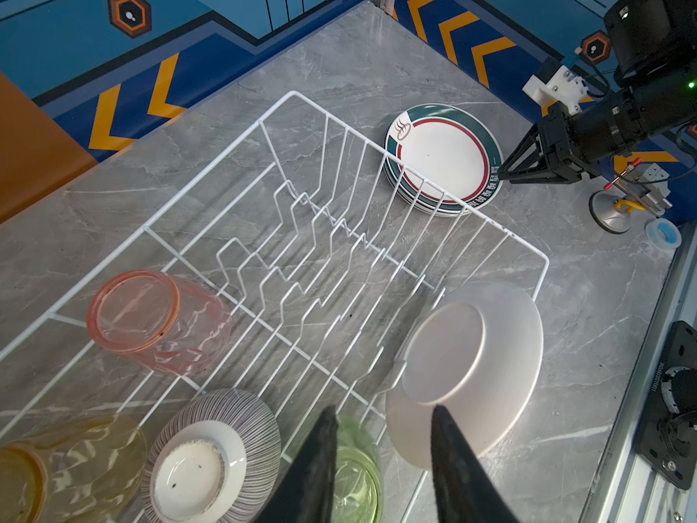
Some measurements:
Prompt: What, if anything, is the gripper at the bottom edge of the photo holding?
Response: It does not appear to be holding anything.

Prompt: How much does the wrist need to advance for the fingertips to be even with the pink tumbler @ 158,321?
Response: 4.8 inches

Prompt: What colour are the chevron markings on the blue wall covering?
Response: Yellow-orange.

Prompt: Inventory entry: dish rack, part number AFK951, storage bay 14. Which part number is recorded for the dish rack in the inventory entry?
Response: AFK951.

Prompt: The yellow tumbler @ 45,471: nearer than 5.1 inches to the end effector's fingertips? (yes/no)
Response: no

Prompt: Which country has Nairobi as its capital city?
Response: Kenya.

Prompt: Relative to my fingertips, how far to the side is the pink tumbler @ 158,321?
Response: left 6.8 inches

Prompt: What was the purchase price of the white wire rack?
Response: The price of the rack cannot be determined from the photo.

